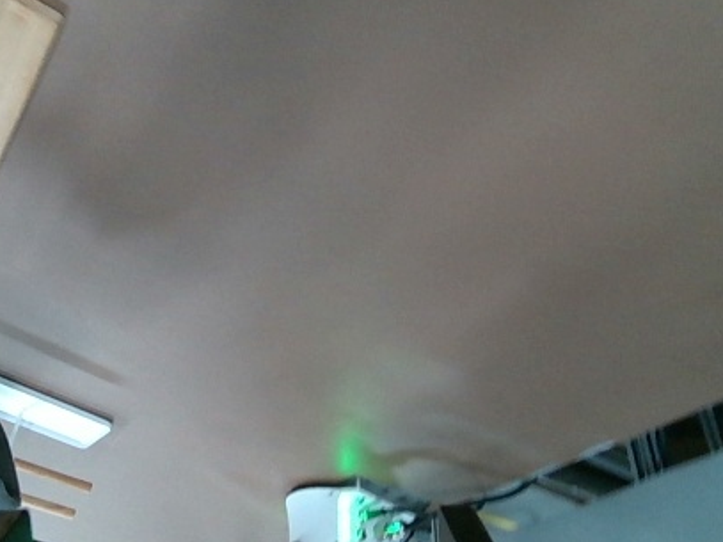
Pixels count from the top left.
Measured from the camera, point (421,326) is 789 mm away.
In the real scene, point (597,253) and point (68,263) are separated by 546 mm, point to point.
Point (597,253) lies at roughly 689 mm from the camera.
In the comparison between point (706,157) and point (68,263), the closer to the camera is point (706,157).
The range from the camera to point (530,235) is 673 mm.
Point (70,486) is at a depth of 1183 mm.
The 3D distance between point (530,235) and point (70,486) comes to 948 mm.
